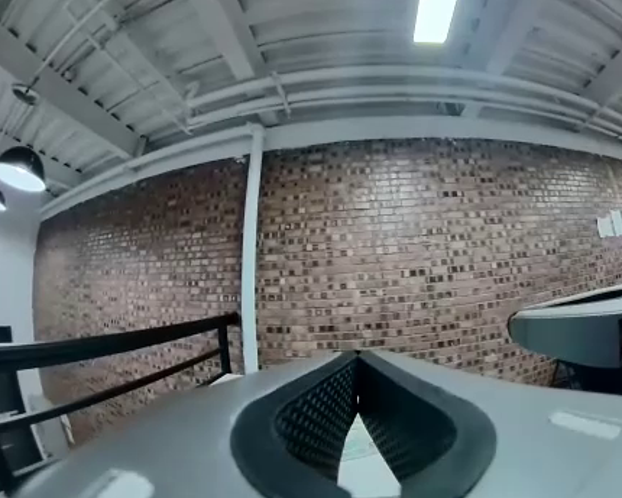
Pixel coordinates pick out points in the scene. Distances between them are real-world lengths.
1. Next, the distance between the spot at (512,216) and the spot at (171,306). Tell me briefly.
About 3.04 meters, straight-line.
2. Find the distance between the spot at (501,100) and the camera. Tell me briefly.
Somewhere near 1.19 meters.
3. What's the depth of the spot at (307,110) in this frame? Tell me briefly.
1.85 meters, roughly.
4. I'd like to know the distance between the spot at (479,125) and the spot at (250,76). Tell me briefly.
Approximately 2.02 meters.
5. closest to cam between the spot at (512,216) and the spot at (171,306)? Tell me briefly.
Should be the spot at (512,216).
